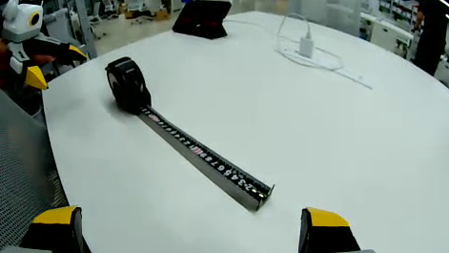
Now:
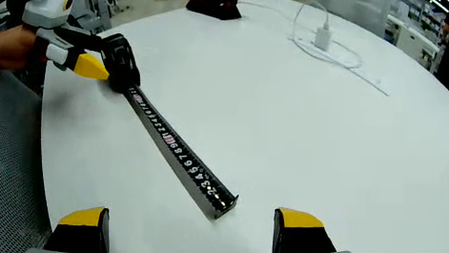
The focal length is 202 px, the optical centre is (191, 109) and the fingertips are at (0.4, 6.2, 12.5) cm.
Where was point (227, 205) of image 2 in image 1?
[265, 196]
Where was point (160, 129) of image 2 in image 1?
[185, 142]
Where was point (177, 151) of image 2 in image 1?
[208, 159]
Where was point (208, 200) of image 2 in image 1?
[249, 195]
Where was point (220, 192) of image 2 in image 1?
[256, 186]
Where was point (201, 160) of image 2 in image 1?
[232, 164]
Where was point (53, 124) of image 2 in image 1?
[67, 149]
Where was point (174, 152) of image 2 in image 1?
[206, 160]
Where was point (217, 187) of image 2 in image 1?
[253, 183]
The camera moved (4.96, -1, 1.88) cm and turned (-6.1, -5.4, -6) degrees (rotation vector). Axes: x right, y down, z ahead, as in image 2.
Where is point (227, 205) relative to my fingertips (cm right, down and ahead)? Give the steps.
In image 1: (265, 196)
Lens distortion: too large to triangulate
Depth by eye ≈ 16.6 cm
Right of the camera ≈ 3.3 cm
Down from the camera ≈ 8.6 cm
Offset = (right, down, depth) - fingertips = (3.3, 8.6, 16.6) - (0.4, 6.2, 12.5) = (2.9, 2.4, 4.1) cm
Between the fingers? no
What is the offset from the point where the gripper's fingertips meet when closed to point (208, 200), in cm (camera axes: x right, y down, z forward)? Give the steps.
In image 1: (249, 195)
Lens distortion: noticeable, but triangulation still works here
With the camera's turn undone = (249, 195) rotated by (6.1, 5.4, 6) degrees = (259, 179)
Parallax in x = 259 - 208 = 51 px
Pixels from centre = 259 - 191 = 68 px
Depth = (focal length * move right - pixels from centre * move ahead) / parallax = (202 * 4.96 - 68 * 1.88) / 51 = (1001.92 - 127.84) / 51 = 874.08 / 51 = 17.1 cm
Right of the camera ≈ 1.6 cm
Down from the camera ≈ 8.3 cm
Offset = (right, down, depth) - fingertips = (1.6, 8.3, 17.1) - (0.4, 6.2, 12.5) = (1.2, 2.1, 4.6) cm
Between the fingers? no
